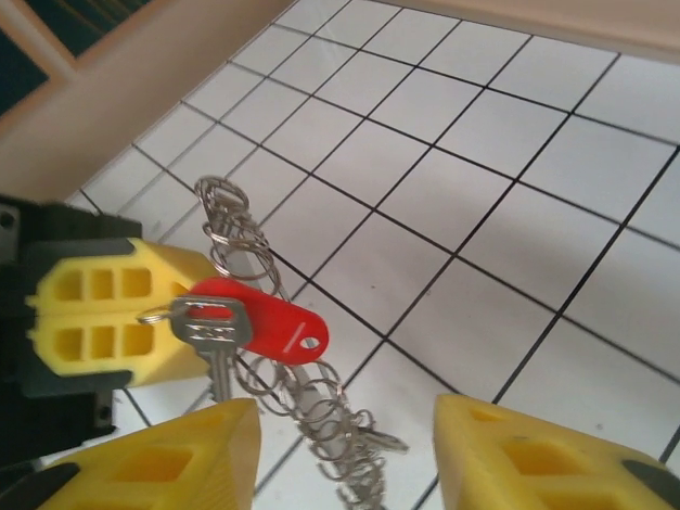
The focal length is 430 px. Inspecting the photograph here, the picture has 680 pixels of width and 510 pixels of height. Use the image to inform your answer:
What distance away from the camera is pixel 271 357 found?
0.443 feet

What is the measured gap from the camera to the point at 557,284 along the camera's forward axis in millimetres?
352

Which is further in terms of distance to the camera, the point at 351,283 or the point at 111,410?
the point at 351,283

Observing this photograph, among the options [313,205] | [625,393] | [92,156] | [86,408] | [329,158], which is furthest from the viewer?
[92,156]

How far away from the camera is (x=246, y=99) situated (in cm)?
61.7

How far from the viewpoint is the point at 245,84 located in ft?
2.093

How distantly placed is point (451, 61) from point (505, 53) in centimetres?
6.3

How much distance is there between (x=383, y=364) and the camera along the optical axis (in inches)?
14.17

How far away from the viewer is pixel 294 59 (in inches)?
24.98

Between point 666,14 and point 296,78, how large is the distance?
0.429 meters

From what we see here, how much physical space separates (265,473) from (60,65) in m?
0.594

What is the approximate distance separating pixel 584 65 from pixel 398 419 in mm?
421

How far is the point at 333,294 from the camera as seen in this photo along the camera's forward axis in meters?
0.408

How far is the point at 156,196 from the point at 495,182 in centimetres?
41.9

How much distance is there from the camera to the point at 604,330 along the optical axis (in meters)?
0.324

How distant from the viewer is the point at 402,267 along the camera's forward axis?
0.402 metres

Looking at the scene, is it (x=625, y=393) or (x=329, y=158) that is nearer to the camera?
(x=625, y=393)

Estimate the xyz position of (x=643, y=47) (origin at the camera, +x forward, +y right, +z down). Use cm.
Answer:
(45.6, 32.2, -22.0)

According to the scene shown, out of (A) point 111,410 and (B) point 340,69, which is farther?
(B) point 340,69

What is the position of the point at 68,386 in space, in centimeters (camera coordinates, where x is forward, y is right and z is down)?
(13.7, -8.8, 4.3)

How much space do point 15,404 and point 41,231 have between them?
0.068 m

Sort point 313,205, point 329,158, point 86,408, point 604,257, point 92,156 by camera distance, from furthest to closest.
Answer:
point 92,156
point 329,158
point 313,205
point 604,257
point 86,408

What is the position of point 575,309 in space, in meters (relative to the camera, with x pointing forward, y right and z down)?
(0.338, 0.187, 0.043)
